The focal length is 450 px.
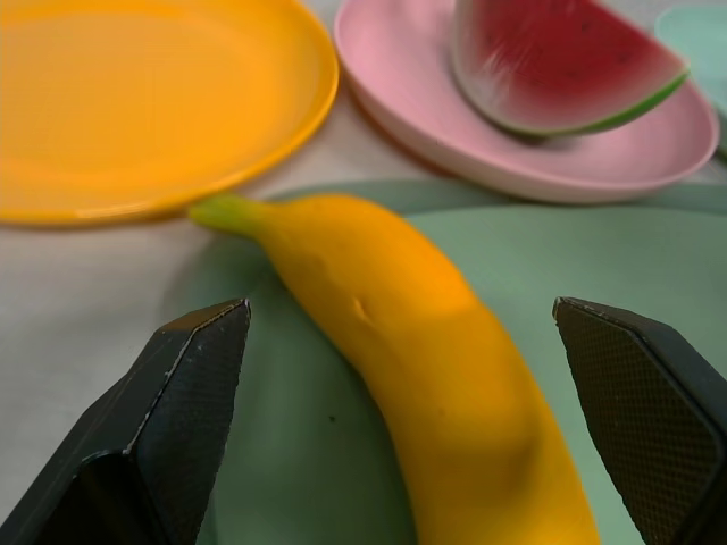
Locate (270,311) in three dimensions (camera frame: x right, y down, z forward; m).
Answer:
(-0.029, 0.012, 0.140)

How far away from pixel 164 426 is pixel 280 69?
196 mm

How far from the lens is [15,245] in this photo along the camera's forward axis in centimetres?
14.5

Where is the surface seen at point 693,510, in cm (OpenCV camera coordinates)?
(4.5, 3.2, 6.0)

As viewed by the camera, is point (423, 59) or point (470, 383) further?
point (423, 59)

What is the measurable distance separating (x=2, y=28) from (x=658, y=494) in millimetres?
288

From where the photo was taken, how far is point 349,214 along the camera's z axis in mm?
130

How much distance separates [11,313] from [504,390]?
0.141m

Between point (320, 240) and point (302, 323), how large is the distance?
1.14 inches

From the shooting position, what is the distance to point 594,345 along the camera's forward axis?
0.086 m

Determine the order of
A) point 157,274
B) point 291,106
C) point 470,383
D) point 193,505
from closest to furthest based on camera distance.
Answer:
1. point 193,505
2. point 470,383
3. point 157,274
4. point 291,106

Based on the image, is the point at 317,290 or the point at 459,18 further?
the point at 459,18

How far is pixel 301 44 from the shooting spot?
22.3 cm

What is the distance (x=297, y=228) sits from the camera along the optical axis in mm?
130

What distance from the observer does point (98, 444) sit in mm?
57

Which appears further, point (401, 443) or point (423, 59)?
point (423, 59)

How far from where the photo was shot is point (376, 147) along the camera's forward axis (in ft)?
0.659

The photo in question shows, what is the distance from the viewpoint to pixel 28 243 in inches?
5.75

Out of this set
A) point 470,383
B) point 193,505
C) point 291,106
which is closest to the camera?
point 193,505

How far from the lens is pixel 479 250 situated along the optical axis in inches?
6.77

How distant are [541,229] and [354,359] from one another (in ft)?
0.352

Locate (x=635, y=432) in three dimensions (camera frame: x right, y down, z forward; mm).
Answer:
(44, 26, 73)

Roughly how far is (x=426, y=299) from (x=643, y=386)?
0.054m
